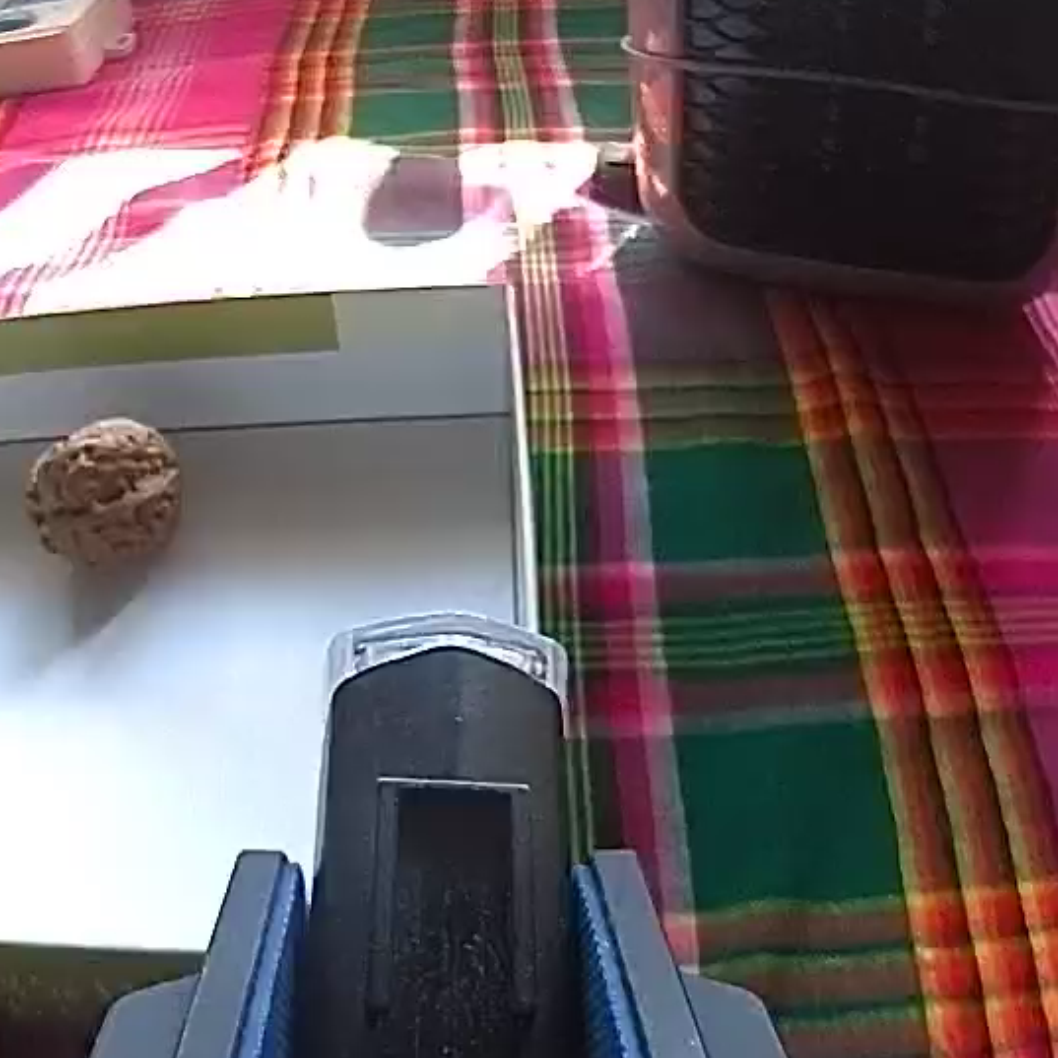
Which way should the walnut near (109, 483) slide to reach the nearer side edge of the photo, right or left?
left
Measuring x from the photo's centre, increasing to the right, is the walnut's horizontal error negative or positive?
negative
